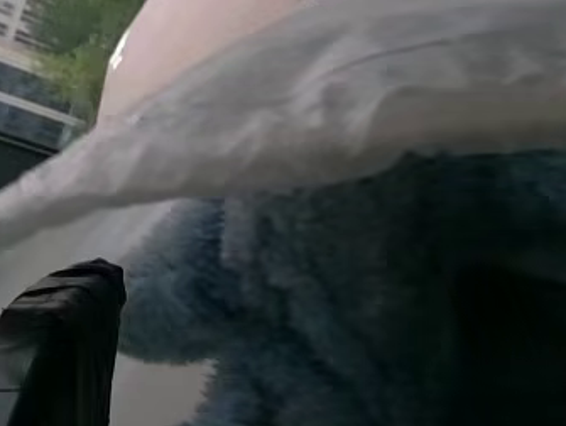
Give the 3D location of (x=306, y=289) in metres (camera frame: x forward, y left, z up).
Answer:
(0.088, -0.003, -0.010)

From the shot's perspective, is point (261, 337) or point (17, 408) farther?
point (261, 337)

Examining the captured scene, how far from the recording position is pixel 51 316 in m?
0.069

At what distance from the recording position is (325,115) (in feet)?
0.254

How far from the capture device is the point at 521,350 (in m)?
0.087

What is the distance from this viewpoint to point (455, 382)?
89 mm

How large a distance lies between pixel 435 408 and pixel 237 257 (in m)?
0.033

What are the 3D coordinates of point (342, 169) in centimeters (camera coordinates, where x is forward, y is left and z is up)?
(7.7, -0.7, 0.5)

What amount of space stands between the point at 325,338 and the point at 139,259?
0.031 metres

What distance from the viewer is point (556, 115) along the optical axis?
7.8 centimetres

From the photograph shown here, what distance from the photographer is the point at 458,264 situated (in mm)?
89

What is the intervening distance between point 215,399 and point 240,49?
5.1 centimetres

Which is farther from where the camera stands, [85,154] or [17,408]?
[85,154]

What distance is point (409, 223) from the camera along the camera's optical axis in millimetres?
87

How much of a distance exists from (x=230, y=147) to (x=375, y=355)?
0.107ft

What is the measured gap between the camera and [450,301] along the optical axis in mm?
89

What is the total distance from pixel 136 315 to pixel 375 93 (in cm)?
5.0

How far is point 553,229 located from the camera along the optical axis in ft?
0.269

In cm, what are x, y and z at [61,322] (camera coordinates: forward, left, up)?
(6.8, 2.3, -1.2)
